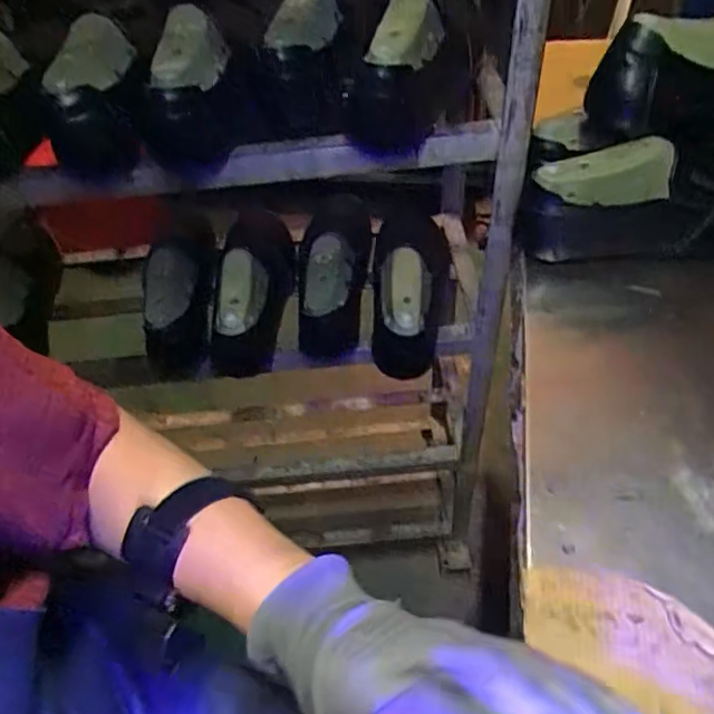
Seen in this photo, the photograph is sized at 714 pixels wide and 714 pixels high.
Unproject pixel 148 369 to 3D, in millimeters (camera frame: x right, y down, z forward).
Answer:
(-246, 15, 737)

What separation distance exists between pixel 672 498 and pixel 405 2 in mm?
427

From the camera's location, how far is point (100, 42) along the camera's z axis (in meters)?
0.511

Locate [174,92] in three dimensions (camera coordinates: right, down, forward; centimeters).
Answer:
(-14.5, -21.0, 49.4)

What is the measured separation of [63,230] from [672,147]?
0.773 metres

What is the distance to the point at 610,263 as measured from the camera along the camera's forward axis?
0.574 meters

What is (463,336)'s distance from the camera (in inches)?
29.04

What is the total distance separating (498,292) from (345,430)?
0.574 m

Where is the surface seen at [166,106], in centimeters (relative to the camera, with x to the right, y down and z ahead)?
(-15.1, -19.9, 49.6)

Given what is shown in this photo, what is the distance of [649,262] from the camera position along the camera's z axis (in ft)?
1.865

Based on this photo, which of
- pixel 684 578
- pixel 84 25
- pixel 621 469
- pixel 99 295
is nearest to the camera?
pixel 684 578

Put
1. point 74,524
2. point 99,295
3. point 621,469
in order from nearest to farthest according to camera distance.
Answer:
point 74,524, point 621,469, point 99,295

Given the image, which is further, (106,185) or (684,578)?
(106,185)

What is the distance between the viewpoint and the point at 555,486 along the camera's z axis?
42.2cm

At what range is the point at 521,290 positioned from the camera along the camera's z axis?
1.833ft

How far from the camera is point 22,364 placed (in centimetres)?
27.7

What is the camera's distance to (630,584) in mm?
368

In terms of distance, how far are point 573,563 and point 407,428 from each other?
815mm

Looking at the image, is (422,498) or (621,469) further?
(422,498)

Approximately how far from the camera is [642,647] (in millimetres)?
346

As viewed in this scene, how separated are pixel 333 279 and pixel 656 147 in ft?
1.107

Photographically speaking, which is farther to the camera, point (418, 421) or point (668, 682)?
point (418, 421)

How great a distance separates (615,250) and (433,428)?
0.687 metres
